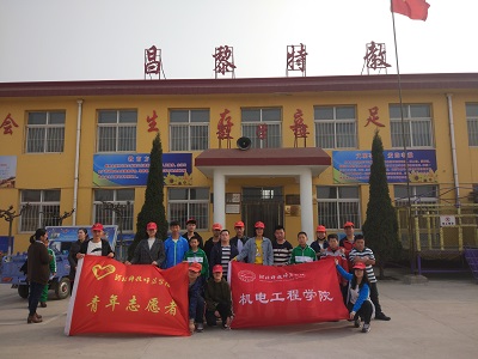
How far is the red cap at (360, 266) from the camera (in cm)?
617.9
